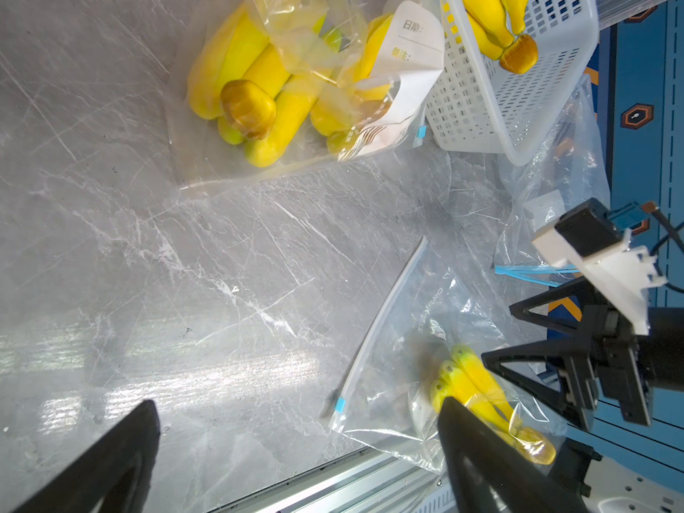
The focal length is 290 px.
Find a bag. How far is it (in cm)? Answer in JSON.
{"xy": [337, 63], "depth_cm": 18.1}
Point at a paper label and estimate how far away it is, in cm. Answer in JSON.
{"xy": [411, 54], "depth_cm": 19.4}
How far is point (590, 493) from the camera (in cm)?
35.6
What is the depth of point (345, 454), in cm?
35.6
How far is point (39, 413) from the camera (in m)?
0.208
